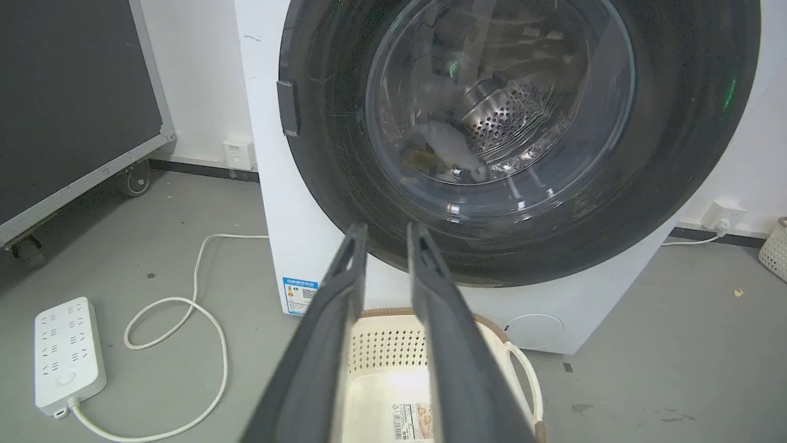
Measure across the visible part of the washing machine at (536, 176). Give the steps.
Actual size ≈ 55.9 cm
Edge pixels: (259, 176), (706, 176)
Size in pixels = 706 − 259 = 447 px
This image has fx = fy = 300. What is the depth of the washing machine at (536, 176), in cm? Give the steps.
Depth = focal length × actual size ÷ size in pixels = 300 × 55.9 ÷ 447 = 37.5 cm
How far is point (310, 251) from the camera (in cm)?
51.9
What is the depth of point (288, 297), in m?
0.596
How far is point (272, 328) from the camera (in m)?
0.633
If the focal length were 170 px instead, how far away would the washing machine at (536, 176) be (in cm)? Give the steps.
Depth = focal length × actual size ÷ size in pixels = 170 × 55.9 ÷ 447 = 21.3 cm
